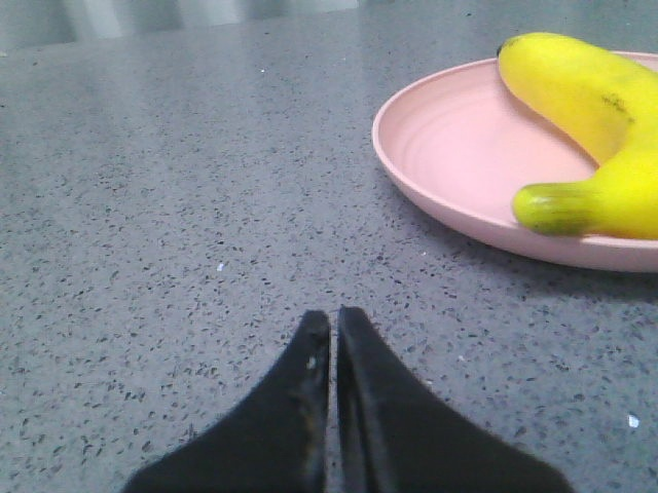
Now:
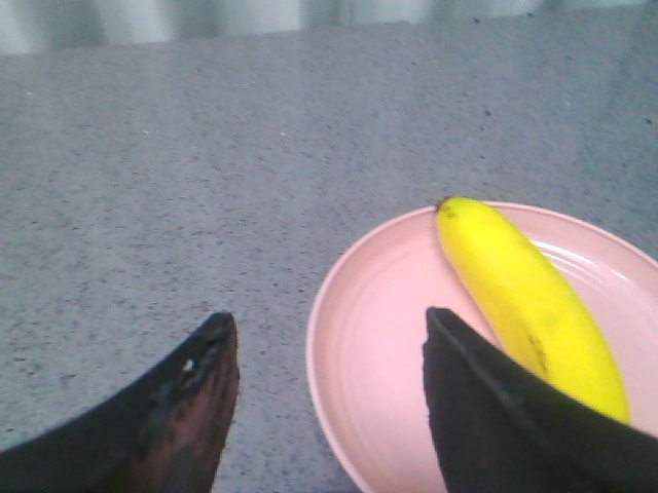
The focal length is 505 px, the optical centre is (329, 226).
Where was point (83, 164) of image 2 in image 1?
[163, 86]
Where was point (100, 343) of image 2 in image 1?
[173, 175]
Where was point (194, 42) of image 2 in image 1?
[263, 21]
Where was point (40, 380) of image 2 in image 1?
[117, 196]
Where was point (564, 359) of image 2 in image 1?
[642, 94]
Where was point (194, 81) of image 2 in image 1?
[263, 39]
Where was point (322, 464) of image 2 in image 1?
[387, 234]
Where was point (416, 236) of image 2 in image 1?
[478, 86]
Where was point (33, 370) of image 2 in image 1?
[111, 191]
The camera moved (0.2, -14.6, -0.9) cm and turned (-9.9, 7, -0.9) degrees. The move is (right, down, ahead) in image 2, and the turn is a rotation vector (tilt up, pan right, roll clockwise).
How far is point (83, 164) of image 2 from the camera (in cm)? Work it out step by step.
Match in image 1: (163, 86)
Lens distortion: small
With the camera's turn undone = (163, 86) rotated by (9.9, -7, 0.9) degrees = (80, -28)
Shift in y = -28 - 164 = -192 px
Pixels from centre = -28 - 226 = -254 px
Depth = (focal length × move down - pixels from centre × move ahead) / shift = (505 × (-14.6) - (-254) × (-0.9)) / (-192) = (-7373 - 228.6) / (-192) = -7601.6 / (-192) = 39.6 cm
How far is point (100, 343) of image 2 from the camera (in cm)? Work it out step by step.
Match in image 1: (173, 175)
Lens distortion: small
With the camera's turn undone = (173, 175) rotated by (9.9, -7, 0.9) degrees = (97, 76)
Shift in y = 76 - 343 = -267 px
Pixels from centre = 76 - 226 = -150 px
Depth = (focal length × move down - pixels from centre × move ahead) / shift = (505 × (-14.6) - (-150) × (-0.9)) / (-267) = (-7373 - 135) / (-267) = -7508 / (-267) = 28.1 cm
